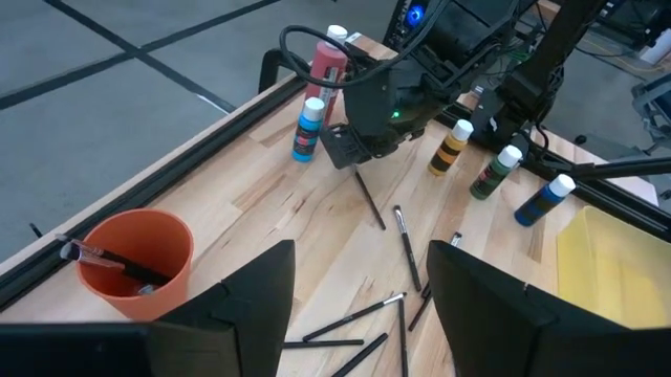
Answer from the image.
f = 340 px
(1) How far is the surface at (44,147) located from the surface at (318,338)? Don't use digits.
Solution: One hundred sixty-two centimetres.
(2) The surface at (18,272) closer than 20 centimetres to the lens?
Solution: No.
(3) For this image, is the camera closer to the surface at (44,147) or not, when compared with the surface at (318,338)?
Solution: No.
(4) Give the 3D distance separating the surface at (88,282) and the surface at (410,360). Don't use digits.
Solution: Thirty-one centimetres.
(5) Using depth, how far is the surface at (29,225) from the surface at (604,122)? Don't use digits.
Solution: Three hundred fifty-four centimetres.
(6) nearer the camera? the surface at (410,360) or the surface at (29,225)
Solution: The surface at (410,360).
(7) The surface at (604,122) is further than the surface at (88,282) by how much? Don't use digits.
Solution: Two hundred thirty-eight centimetres.
